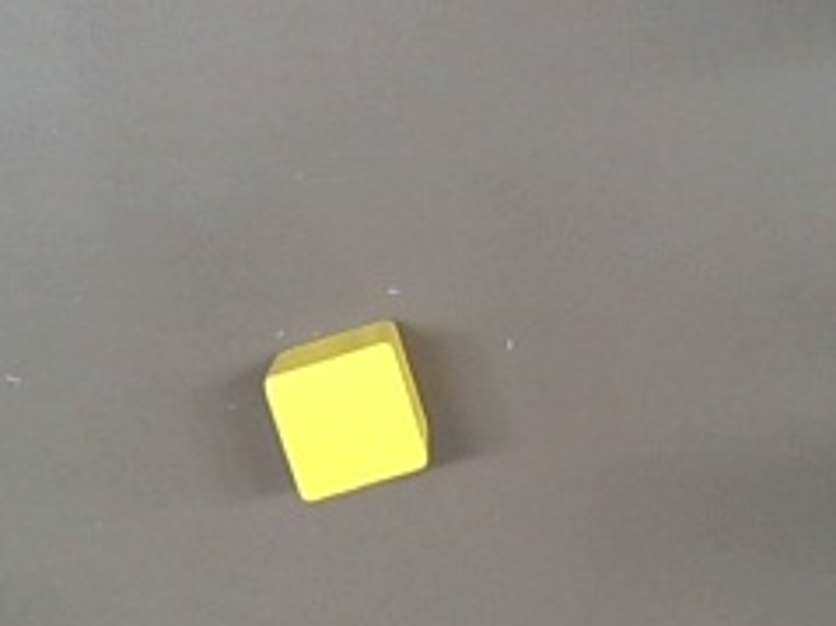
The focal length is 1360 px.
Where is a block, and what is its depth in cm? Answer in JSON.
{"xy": [348, 414], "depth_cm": 49.0}
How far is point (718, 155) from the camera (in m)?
0.523
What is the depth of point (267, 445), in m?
0.546
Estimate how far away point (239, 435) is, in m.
0.546
